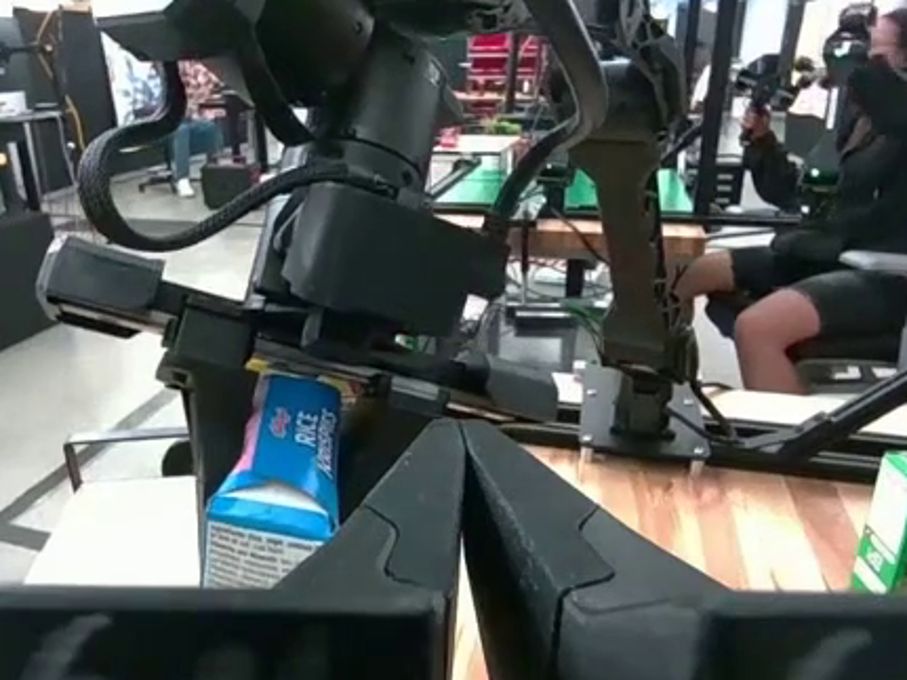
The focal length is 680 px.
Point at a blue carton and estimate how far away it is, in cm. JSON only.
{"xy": [270, 521], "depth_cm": 19.2}
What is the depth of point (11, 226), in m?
3.219
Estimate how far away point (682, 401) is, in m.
0.745
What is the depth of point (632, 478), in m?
0.669
